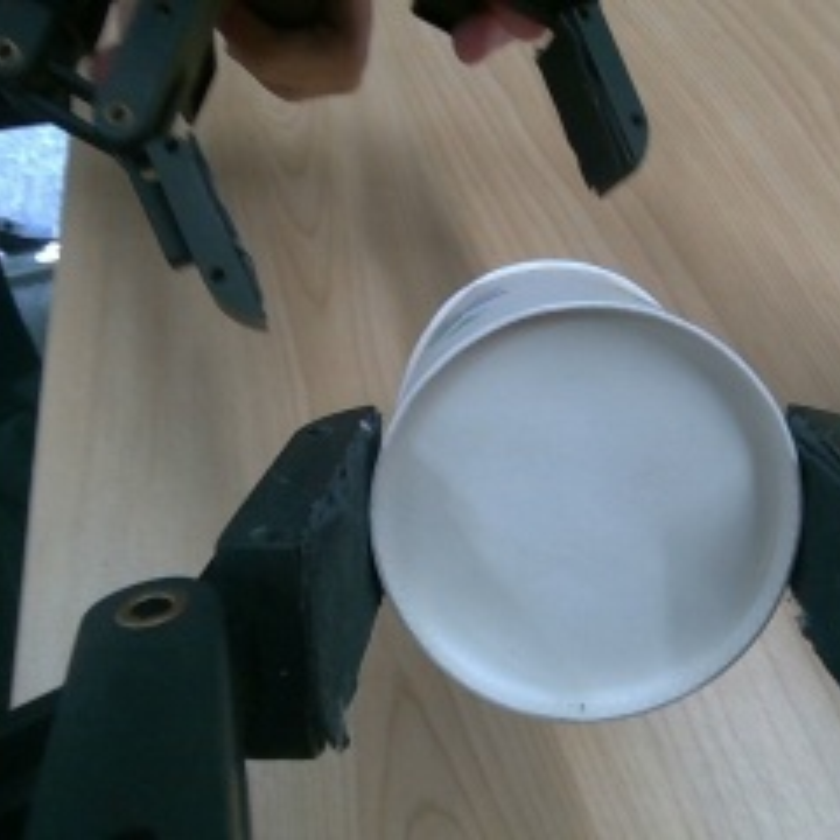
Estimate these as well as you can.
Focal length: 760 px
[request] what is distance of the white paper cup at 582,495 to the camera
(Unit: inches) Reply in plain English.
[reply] Along the camera's viewing axis, the white paper cup at 582,495 is 3.5 in out.
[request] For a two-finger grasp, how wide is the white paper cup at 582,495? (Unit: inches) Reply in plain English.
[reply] The white paper cup at 582,495 is approximately 1.9 in in width.
